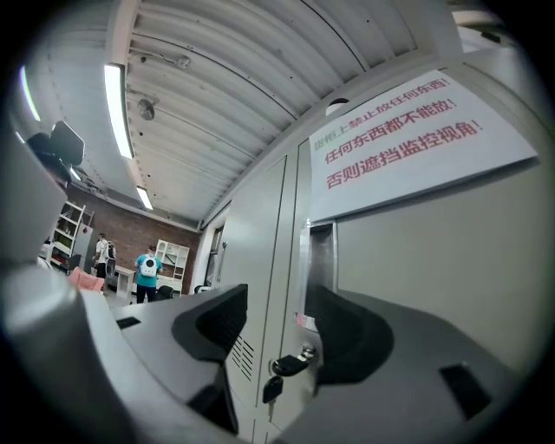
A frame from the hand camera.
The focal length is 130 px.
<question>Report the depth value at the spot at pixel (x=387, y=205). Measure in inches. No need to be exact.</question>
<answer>The camera is 3 inches from the spot at pixel (x=387, y=205).</answer>
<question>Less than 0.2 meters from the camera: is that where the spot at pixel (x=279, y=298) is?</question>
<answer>Yes.</answer>
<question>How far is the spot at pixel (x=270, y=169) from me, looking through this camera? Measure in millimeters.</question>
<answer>271 millimeters from the camera.</answer>
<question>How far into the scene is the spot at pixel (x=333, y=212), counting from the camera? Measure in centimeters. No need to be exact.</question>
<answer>Close to 12 centimeters.</answer>
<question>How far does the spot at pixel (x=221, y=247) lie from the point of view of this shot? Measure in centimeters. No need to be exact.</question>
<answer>It's roughly 37 centimeters from the lens.</answer>
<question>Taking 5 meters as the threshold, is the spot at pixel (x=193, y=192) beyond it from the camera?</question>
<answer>No.</answer>
